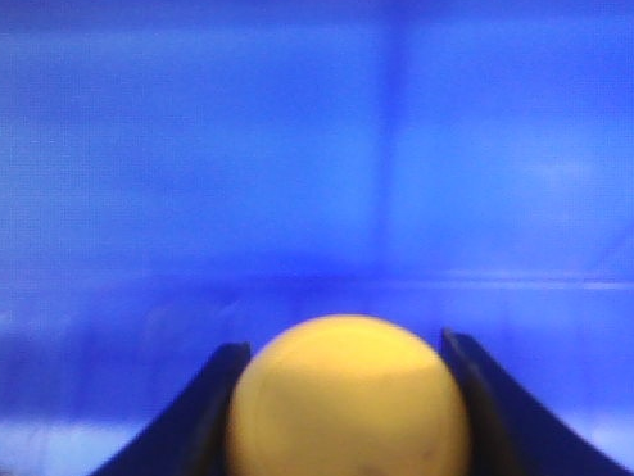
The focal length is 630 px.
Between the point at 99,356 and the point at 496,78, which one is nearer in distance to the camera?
the point at 496,78

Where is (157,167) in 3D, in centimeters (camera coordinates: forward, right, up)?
(14.2, -3.6, 1.6)

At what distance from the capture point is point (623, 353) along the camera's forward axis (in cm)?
19.6

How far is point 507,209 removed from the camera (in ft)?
0.521

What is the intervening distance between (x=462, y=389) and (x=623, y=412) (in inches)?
4.73

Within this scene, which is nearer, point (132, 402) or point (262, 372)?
point (262, 372)

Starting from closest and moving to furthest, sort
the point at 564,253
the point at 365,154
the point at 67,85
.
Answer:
1. the point at 67,85
2. the point at 365,154
3. the point at 564,253

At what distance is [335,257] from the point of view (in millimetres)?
191

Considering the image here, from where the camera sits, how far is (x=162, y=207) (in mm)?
161

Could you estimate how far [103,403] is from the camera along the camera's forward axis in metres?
0.201

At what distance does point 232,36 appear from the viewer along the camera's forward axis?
10.3 cm

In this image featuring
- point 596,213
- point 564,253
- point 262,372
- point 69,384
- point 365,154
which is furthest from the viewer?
point 69,384

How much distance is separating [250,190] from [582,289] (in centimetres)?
11.8

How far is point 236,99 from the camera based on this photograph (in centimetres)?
11.8

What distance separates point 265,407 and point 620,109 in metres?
0.087

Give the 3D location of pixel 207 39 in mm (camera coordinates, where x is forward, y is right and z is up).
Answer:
(104, -18, 33)

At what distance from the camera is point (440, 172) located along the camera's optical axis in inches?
5.58

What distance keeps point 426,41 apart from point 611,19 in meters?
0.029

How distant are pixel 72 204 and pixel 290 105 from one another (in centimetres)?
7.1

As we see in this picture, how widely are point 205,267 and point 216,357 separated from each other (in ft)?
0.317

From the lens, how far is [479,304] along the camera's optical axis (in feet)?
0.673

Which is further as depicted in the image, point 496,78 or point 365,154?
point 365,154

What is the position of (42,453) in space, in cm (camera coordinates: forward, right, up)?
(19.7, -8.2, -6.5)
